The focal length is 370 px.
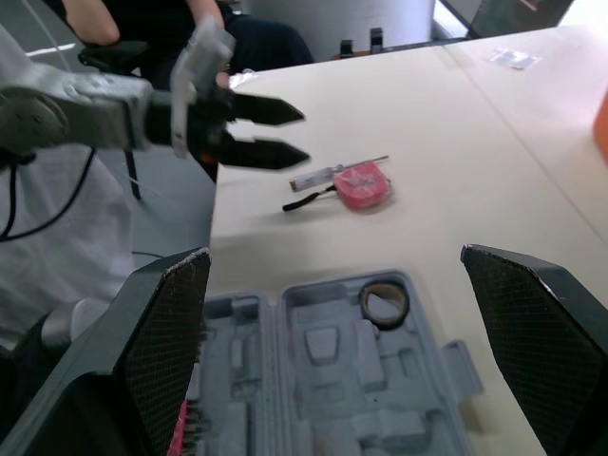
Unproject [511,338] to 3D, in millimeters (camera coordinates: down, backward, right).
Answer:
(24, -80, 45)

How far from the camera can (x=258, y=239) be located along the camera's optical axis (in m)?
0.416

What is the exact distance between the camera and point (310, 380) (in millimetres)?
294

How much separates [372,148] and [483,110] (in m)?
0.178

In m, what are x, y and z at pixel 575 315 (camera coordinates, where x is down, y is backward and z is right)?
(0.015, -0.062, 0.046)

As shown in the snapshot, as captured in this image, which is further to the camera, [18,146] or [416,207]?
[416,207]

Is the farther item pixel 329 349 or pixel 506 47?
pixel 506 47

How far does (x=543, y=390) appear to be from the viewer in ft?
0.228

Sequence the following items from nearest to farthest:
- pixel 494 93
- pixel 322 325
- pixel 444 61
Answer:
pixel 322 325, pixel 494 93, pixel 444 61

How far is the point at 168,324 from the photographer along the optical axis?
7.2cm

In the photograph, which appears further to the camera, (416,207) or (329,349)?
(416,207)

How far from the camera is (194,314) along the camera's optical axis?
88 millimetres

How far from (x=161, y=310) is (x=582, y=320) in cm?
7.4

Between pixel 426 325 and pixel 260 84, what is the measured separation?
532 millimetres

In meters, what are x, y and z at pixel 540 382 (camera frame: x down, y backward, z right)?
(0.030, -0.071, 0.046)

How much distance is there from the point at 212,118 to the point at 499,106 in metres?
0.427

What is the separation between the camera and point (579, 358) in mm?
61

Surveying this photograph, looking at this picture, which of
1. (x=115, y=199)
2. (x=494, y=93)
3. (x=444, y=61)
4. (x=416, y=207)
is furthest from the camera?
(x=115, y=199)

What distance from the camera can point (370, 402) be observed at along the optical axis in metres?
0.275

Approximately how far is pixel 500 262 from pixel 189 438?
271 mm

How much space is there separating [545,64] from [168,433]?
73.9 centimetres

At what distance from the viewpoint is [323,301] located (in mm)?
341

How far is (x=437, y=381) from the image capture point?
0.891 feet
